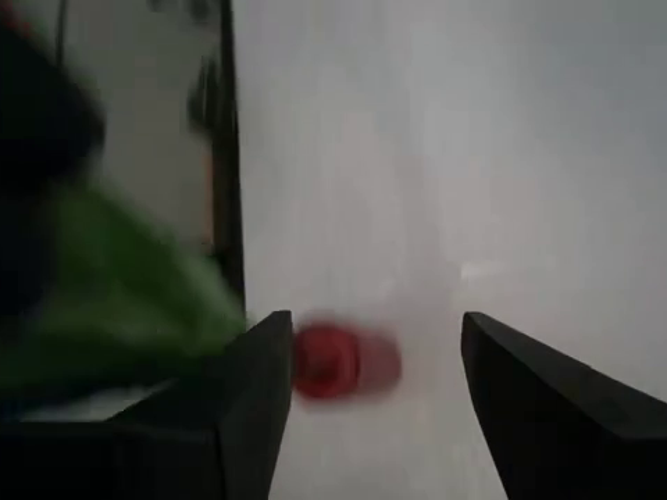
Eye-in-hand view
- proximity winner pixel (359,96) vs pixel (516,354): Pixel (516,354).
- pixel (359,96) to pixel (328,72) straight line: 4.8 cm.
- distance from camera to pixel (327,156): 42.2 cm.
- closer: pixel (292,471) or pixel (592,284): Pixel (592,284).
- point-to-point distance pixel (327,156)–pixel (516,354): 36.0 cm.
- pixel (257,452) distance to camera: 7.6 cm.
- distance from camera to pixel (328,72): 44.4 cm.
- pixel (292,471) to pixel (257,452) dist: 33.1 cm.
